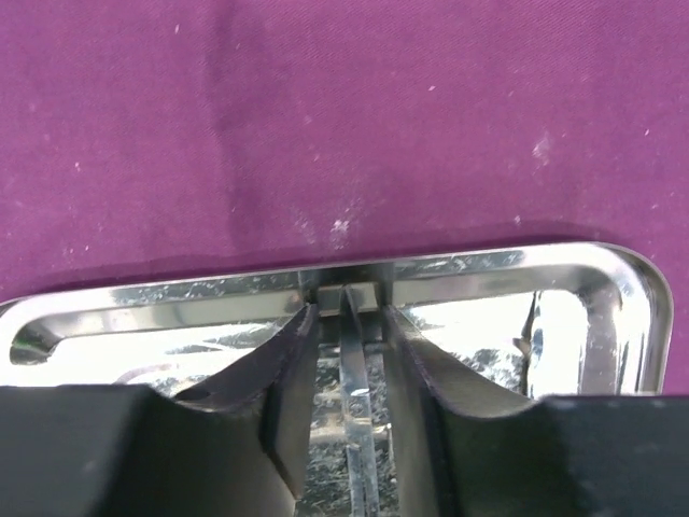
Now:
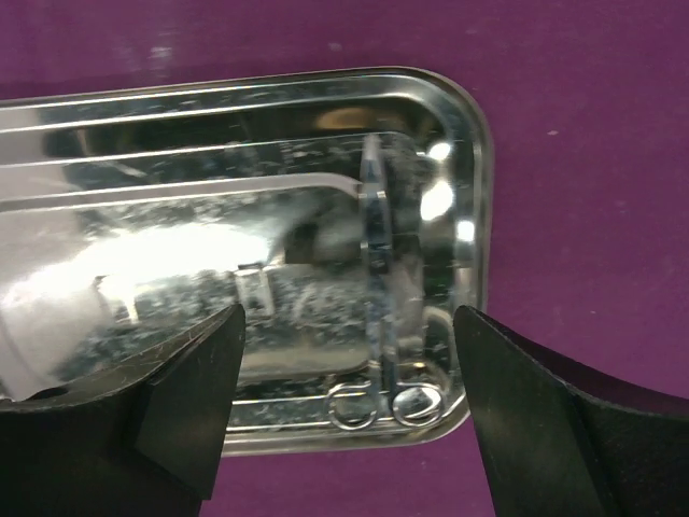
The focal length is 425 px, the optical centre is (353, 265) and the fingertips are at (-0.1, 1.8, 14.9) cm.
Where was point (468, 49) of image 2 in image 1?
[650, 222]
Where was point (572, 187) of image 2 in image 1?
out of view
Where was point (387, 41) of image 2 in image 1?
[571, 216]
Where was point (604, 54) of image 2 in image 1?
out of view
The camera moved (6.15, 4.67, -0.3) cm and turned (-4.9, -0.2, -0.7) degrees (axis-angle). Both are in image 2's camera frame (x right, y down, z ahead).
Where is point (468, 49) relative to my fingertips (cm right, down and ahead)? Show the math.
Match in image 1: (650, 222)
Lens distortion: small
With the camera's turn undone = (650, 222) rotated by (4.9, 0.2, 0.7) degrees = (657, 188)
Disparity in x = 657 - 468 = 189 px
Pixels from centre = 657 - 353 = 304 px
Depth = (focal length * move right - pixels from centre * move ahead) / disparity = (425 * 6.15 - 304 * (-0.3)) / 189 = (2613.75 - (-91.2)) / 189 = 2704.95 / 189 = 14.3 cm
Right of the camera = (x - centre x) * depth / focal length = (468 - 353) * 14.3 / 425 = 3.9 cm
Down from the camera = (y - centre y) * depth / focal length = (49 - 265) * 14.3 / 425 = -7.3 cm
Offset = (right, down, depth) - fingertips = (3.9, -7.3, 14.3) - (-0.1, 1.8, 14.9) = (4.0, -9.1, -0.6) cm
Is that point where the fingertips would close? no
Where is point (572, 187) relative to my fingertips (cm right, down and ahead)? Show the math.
Match in image 1: out of view, so can't triangulate
Depth ≈ 16.0 cm
Right of the camera = (x - centre x) * depth / focal length = (572 - 353) * 16.0 / 425 = 8.2 cm
Down from the camera = (y - centre y) * depth / focal length = (187 - 265) * 16.0 / 425 = -2.9 cm
Offset = (right, down, depth) - fingertips = (8.2, -2.9, 16.0) - (-0.1, 1.8, 14.9) = (8.3, -4.7, 1.1) cm
Is that point where the fingertips would close? no
